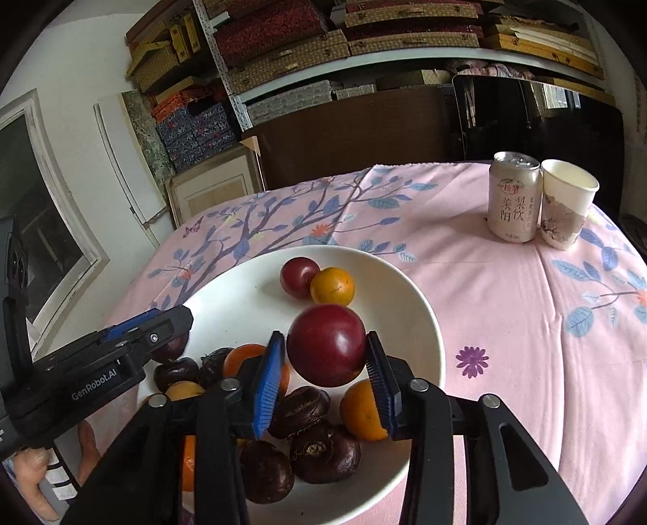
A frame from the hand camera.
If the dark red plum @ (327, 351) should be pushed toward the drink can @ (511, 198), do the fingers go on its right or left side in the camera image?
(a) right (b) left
b
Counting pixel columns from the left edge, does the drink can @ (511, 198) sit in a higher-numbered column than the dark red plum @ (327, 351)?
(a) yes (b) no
a
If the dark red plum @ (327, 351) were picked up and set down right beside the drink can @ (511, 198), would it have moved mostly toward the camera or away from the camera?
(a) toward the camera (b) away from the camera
b
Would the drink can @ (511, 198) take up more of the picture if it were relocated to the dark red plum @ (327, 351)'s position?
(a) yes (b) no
a
